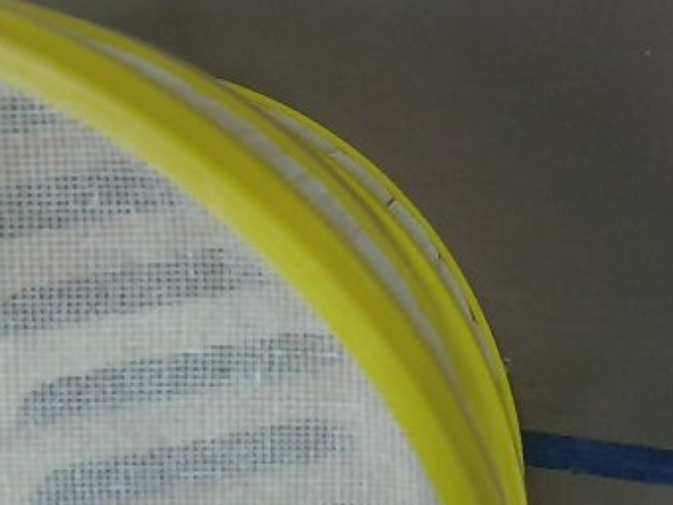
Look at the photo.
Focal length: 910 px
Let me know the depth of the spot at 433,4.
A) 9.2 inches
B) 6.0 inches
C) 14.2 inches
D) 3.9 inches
A
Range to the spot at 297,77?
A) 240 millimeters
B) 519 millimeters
A
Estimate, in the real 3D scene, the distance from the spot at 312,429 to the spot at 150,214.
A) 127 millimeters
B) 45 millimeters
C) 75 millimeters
B
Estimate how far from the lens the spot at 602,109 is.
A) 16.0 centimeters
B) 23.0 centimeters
B
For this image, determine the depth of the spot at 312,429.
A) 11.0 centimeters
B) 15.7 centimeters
B
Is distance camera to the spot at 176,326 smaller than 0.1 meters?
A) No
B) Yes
A
